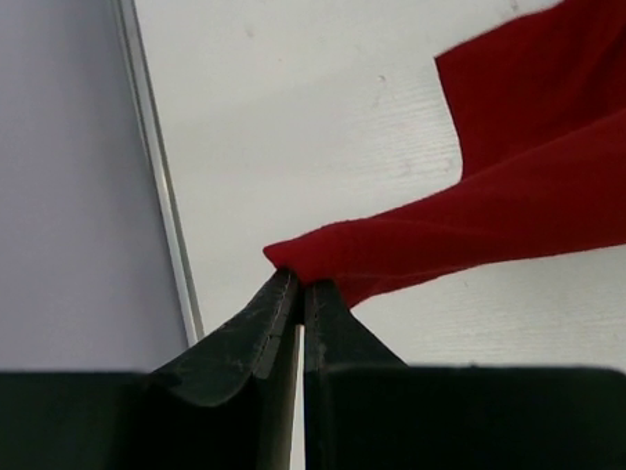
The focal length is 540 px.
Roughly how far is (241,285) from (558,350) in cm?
24.2

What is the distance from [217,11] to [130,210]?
0.19 meters

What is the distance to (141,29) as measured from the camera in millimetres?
451

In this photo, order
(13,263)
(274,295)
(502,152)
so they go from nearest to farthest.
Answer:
(274,295), (502,152), (13,263)

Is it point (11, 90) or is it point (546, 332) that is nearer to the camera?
point (546, 332)

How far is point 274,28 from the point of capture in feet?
1.32

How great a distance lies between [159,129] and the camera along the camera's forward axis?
459mm

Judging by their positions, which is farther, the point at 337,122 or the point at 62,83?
the point at 62,83

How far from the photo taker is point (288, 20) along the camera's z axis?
15.67 inches

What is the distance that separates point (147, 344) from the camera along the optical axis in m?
0.49

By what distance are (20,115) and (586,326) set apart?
0.44m

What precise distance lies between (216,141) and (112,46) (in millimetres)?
139

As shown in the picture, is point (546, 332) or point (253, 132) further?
point (253, 132)

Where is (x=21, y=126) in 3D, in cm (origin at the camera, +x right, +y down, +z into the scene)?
(-22.4, -8.4, 41.4)

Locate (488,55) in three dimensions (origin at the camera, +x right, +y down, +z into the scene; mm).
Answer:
(112, -114, 335)

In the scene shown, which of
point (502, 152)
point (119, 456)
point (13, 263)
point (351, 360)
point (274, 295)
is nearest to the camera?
point (119, 456)

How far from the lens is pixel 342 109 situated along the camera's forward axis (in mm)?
392

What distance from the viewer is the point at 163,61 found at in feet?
1.46

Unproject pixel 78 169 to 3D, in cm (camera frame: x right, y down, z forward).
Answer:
(-19.8, -5.6, 45.7)

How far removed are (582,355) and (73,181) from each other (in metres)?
0.41

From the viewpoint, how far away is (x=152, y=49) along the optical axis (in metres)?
0.45

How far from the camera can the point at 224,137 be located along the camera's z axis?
433mm

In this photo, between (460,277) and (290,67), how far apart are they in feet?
0.65
